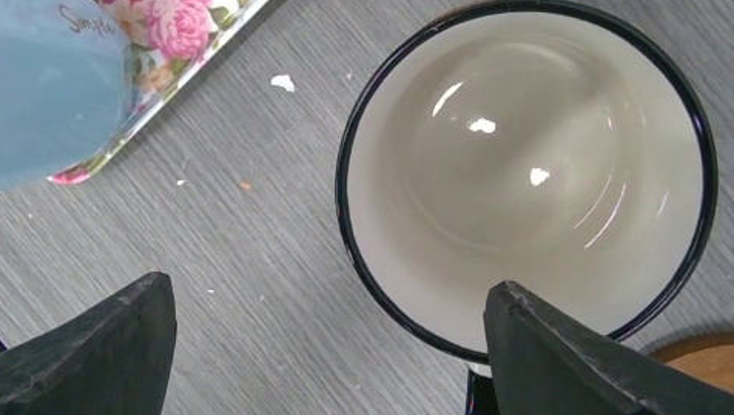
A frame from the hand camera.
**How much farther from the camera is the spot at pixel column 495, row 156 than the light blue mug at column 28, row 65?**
approx. 0.063 m

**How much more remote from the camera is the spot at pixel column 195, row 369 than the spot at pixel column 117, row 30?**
approx. 0.048 m

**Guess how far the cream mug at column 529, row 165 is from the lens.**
approx. 0.252 m

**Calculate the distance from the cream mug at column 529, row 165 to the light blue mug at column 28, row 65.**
approx. 0.173 m

